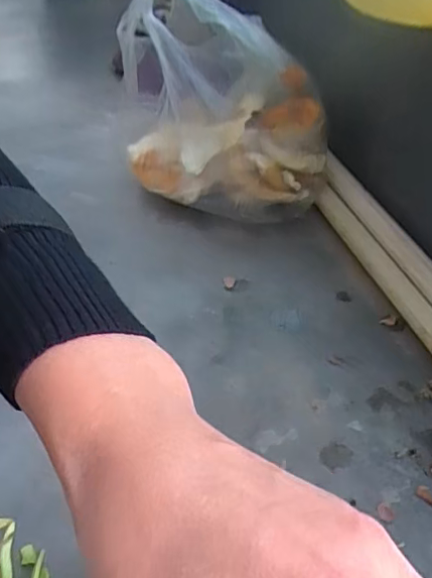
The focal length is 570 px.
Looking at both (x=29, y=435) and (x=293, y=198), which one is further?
(x=293, y=198)

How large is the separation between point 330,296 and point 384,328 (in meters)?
0.07

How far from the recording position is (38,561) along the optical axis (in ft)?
1.36

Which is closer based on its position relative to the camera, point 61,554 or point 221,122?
point 61,554

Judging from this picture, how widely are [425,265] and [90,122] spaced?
55.2 cm

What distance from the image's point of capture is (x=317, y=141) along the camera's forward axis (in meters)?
0.70

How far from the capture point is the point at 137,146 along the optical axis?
75.5 centimetres

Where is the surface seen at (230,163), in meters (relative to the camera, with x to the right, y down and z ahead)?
(0.016, -0.142, 0.647)

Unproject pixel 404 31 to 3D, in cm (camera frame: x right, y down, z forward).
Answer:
(15.5, -21.1, 47.1)

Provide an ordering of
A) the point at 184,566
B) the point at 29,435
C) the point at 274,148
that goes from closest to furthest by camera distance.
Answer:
the point at 184,566
the point at 29,435
the point at 274,148

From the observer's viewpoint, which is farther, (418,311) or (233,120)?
(233,120)

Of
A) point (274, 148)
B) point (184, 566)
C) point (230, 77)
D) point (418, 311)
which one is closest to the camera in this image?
point (184, 566)

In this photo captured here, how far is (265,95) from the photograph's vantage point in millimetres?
698

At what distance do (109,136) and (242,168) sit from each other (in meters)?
0.26

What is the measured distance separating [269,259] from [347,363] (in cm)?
16.9

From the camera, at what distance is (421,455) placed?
1.544ft

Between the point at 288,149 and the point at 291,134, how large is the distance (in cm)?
2.5

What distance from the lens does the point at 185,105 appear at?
683mm

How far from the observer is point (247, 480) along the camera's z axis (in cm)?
15.0

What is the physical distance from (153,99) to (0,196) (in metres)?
0.52

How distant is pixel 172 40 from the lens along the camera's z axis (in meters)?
0.58

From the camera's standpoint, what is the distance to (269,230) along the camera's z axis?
688 millimetres

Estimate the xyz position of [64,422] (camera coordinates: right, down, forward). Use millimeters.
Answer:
(-43, 38, 159)
